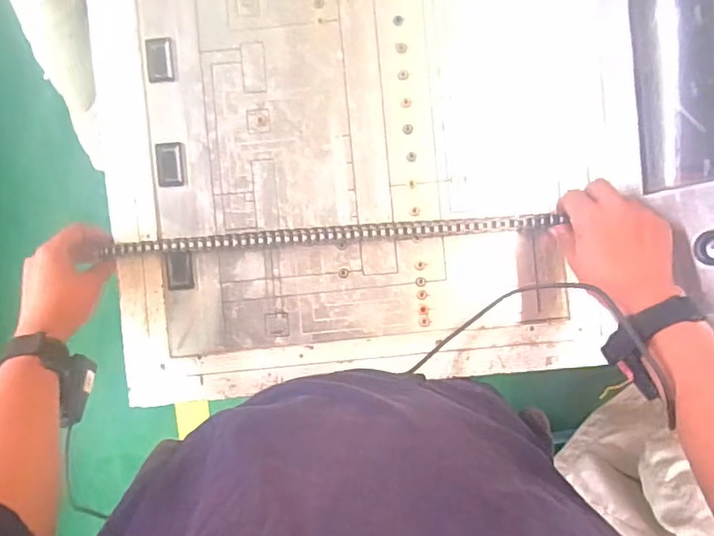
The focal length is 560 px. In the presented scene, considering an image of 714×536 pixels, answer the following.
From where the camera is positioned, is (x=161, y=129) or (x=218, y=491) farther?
(x=161, y=129)

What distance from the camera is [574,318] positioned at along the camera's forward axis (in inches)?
24.58

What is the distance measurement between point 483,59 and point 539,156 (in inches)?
4.69

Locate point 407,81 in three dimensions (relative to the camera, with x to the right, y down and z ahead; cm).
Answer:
(5.2, -19.8, 62.5)

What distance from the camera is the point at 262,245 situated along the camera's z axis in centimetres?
60.8

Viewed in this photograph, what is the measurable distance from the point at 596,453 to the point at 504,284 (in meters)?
0.519

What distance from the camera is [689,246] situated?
547mm

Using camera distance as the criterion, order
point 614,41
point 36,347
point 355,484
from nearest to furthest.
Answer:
point 355,484, point 36,347, point 614,41

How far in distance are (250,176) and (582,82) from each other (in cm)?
35.6

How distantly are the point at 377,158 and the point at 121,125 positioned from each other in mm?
279

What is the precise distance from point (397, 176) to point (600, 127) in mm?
207

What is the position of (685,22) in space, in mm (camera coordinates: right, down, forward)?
(303, -226, 571)

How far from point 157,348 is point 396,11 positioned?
445mm

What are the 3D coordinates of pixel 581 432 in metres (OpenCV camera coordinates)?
(0.404, 0.302, 1.030)

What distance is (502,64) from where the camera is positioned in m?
0.625

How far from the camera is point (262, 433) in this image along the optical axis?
355 mm

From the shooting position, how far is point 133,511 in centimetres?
31.6

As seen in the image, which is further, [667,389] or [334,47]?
[334,47]

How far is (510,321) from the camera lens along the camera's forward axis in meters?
0.618

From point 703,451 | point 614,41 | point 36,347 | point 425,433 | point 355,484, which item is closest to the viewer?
point 355,484

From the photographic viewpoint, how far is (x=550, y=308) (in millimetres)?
625

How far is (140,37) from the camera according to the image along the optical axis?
0.599 m

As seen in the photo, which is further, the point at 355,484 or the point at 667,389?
the point at 667,389
